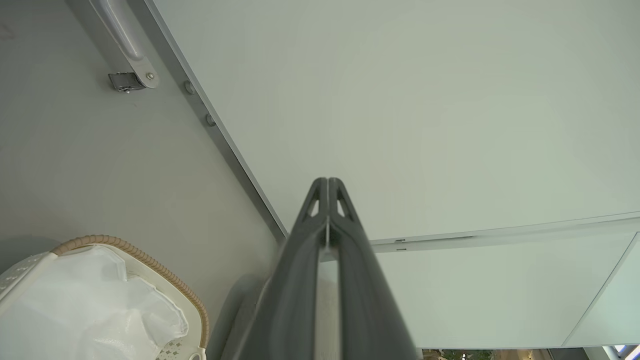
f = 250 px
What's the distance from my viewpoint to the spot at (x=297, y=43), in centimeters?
52.0 cm

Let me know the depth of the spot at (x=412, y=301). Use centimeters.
103.3 cm

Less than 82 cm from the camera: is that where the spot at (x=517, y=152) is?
Yes

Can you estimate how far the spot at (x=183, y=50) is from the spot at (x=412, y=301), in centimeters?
120.8 cm

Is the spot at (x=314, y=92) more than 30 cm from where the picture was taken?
Yes

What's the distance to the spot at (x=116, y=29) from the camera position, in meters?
0.418 m

